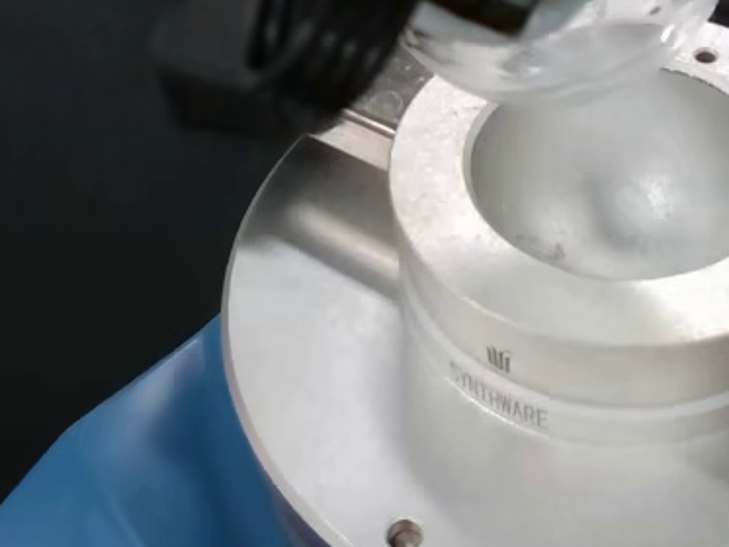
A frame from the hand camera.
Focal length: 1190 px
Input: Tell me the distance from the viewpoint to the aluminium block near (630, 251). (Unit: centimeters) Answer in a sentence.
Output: The estimated depth of the aluminium block near (630, 251) from the camera is 20.9 centimeters.
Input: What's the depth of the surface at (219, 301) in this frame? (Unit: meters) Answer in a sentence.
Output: The surface at (219, 301) has a depth from the camera of 0.341 meters.
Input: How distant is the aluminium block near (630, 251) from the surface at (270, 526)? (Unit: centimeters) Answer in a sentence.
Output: The direct distance between the surface at (270, 526) and the aluminium block near (630, 251) works out to 8.4 centimeters.
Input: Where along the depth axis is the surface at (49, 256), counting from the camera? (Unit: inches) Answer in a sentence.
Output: Seen from the camera, the surface at (49, 256) lies at a depth of 14.2 inches.
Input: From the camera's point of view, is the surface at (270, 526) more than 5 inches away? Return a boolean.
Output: true
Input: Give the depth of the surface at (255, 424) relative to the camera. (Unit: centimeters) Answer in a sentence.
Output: Relative to the camera, the surface at (255, 424) sits at a depth of 20.1 centimeters.
